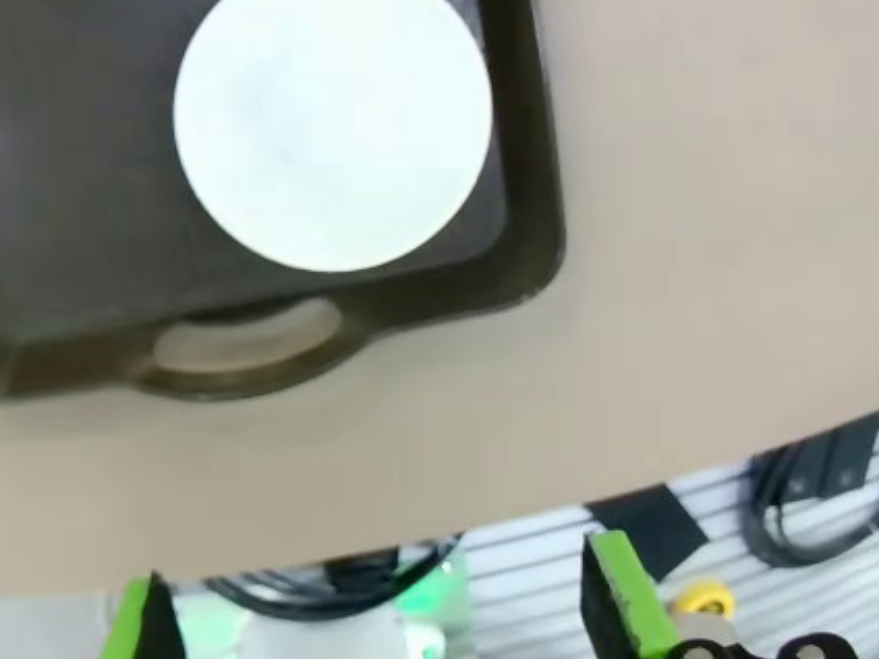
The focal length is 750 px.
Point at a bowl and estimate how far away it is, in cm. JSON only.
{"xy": [334, 115], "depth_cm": 26.1}
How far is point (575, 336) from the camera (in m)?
0.35
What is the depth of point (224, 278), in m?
0.33
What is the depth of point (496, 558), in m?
0.56
